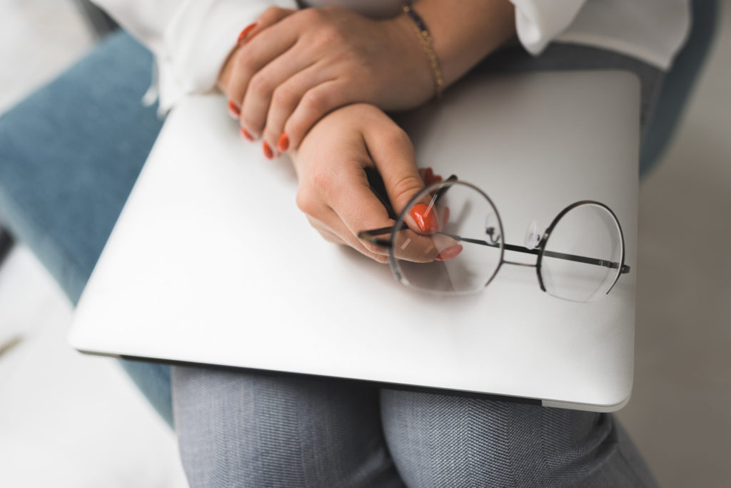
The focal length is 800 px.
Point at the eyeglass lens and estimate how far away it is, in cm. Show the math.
Location: (445, 249)
Edge pixels: (410, 284), (487, 199)
Apparent size = sqrt((487 - 410)**2 + (284 - 199)**2) = 115 px
Actual size ~ 5.9 cm
Distance = focal length * actual size / apparent size = 800 * 5.9 / 115 = 41.0 cm
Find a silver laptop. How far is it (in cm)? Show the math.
Location: (346, 304)
Edge pixels: (88, 286), (636, 229)
Apparent size = sqrt((636 - 88)**2 + (286 - 229)**2) = 551 px
Actual size ~ 29.9 cm
Distance = focal length * actual size / apparent size = 800 * 29.9 / 551 = 43.4 cm
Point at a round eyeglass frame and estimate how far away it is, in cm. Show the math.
Location: (501, 243)
Edge pixels: (392, 230), (624, 247)
Apparent size = sqrt((624 - 392)**2 + (247 - 230)**2) = 233 px
Actual size ~ 11.4 cm
Distance = focal length * actual size / apparent size = 800 * 11.4 / 233 = 39.1 cm
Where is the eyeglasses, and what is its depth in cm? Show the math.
Location: (479, 248)
Edge pixels: (360, 233), (623, 254)
Apparent size = sqrt((623 - 360)**2 + (254 - 233)**2) = 264 px
Actual size ~ 13.6 cm
Distance = focal length * actual size / apparent size = 800 * 13.6 / 264 = 41.2 cm
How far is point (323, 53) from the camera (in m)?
0.473
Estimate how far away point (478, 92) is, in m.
0.494
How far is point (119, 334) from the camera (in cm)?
42.9
